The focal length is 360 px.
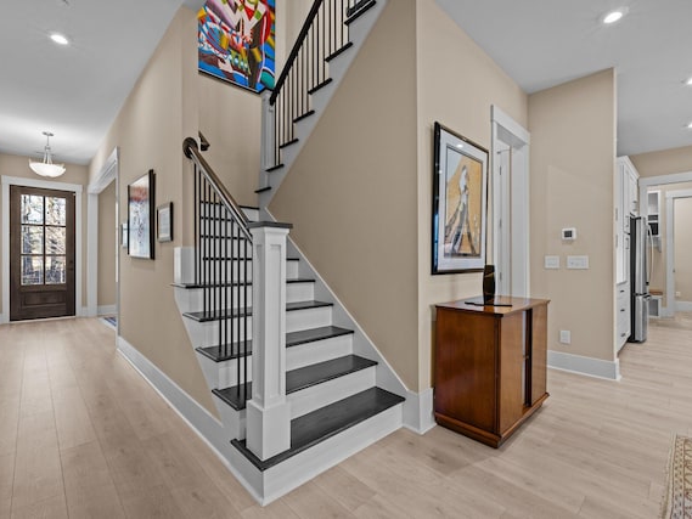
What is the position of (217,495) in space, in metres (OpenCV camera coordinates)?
(-0.61, 1.11, 1.67)

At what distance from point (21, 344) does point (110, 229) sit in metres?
2.96

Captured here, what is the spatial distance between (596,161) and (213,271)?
3.50 meters

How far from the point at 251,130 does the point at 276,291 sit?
3.25 m

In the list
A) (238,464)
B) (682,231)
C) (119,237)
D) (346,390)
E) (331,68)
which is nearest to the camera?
(238,464)

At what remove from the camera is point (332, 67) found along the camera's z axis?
114 inches

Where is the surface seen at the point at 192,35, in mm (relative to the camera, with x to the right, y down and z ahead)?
(-1162, -1692, 2675)

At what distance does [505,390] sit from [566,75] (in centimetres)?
302

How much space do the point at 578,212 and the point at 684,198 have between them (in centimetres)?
605

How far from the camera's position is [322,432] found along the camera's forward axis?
1.91 meters

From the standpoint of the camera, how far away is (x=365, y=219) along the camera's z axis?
8.63ft

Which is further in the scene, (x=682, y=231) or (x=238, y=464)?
(x=682, y=231)

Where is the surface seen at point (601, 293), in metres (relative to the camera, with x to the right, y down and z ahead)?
(2.34, 0.31, 3.34)

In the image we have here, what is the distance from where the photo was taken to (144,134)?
336 cm

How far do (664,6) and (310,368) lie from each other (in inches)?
136

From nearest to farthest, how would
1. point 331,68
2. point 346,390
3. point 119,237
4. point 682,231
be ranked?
1. point 346,390
2. point 331,68
3. point 119,237
4. point 682,231

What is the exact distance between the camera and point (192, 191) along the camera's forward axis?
263cm

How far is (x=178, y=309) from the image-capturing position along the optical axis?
2.57m

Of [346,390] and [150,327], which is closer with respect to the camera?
[346,390]

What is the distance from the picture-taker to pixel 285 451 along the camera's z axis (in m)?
1.73

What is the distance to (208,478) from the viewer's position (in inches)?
70.5

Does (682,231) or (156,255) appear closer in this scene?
(156,255)

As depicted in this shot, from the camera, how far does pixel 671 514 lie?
1.60 m
